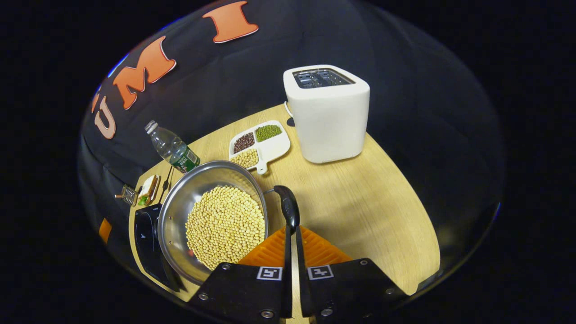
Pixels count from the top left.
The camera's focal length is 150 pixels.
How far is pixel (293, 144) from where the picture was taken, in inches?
Around 13 in.
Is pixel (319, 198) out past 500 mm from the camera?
No.
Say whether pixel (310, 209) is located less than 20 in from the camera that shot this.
Yes.
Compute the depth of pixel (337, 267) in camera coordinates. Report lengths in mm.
Around 63 mm.
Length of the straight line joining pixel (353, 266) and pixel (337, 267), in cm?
Around 1 cm.
